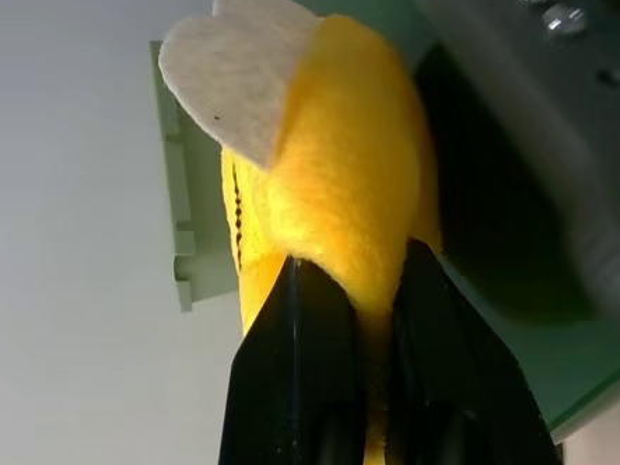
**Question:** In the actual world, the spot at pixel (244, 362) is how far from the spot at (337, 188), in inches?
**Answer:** Approx. 1.0 inches

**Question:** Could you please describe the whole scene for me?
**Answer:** A dark gripper is holding a soft, fuzzy yellow item with a pale, rounded flap at its top. Behind it are a plain light grey surface on the left and a green surface on the right. A grey object with a shiny metallic detail is at the upper right.

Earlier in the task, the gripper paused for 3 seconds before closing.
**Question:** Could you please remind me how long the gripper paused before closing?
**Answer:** The gripper paused for 3 seconds before closing.

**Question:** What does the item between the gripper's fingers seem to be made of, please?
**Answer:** It seems to be made of soft, fuzzy fabric, like plush or felt.

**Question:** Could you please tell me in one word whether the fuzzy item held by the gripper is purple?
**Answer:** Yellow

